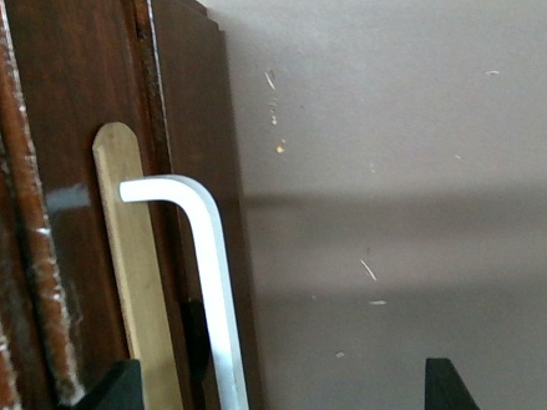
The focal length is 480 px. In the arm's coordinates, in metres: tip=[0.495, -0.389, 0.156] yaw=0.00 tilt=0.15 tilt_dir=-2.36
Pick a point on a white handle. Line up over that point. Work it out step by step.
White handle: pixel (178, 190)
Spot straight below the gripper: (325, 232)
Gap right in the image ≈ -0.037 m
Gap up in the image ≈ 0.061 m
Image right, in the arm's axes = (cos(yaw), sin(yaw)) = (cos(0.00), sin(0.00)) = (1.000, 0.000)
Image up, in the arm's axes = (-sin(yaw), cos(yaw)) = (0.000, 1.000)
Move = gap right * image right + gap up * image up = -0.037 * (1.000, 0.000) + 0.061 * (0.000, 1.000) = (-0.037, 0.061) m
New position = tip + move = (0.495, -0.389) + (-0.037, 0.061) = (0.458, -0.328) m
Distance to move = sqrt((-0.037)^2 + 0.061^2) = 0.071 m
Lined up before the move (within 0.02 m)? 0.071 >= 0.02, so no
